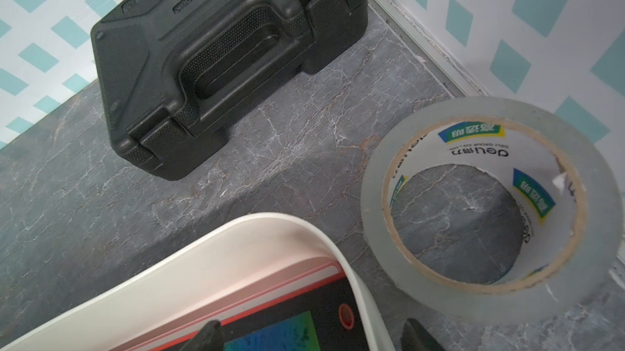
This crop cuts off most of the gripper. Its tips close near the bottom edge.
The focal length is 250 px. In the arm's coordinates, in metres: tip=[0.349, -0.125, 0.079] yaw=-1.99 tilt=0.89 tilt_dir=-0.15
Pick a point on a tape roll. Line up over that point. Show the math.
Tape roll: at (490, 214)
Going straight down, the gripper lands at: (345, 330)
Error right in the image ~ 0.091 m
Error up in the image ~ 0.062 m
Image right, in the arm's axes = (cos(yaw), sin(yaw)) = (cos(-1.99), sin(-1.99)) = (-0.407, -0.913)
Image up, in the arm's axes = (-sin(yaw), cos(yaw)) = (0.913, -0.407)
Move = error right * image right + error up * image up = 0.091 * (-0.407, -0.913) + 0.062 * (0.913, -0.407) = (0.020, -0.108) m
Target = tip + move = (0.349, -0.125) + (0.020, -0.108) = (0.369, -0.233) m
Distance to move = sqrt(0.020**2 + (-0.108)**2) = 0.110 m
Already lined up (within 0.02 m)? 0.110 >= 0.02, so no
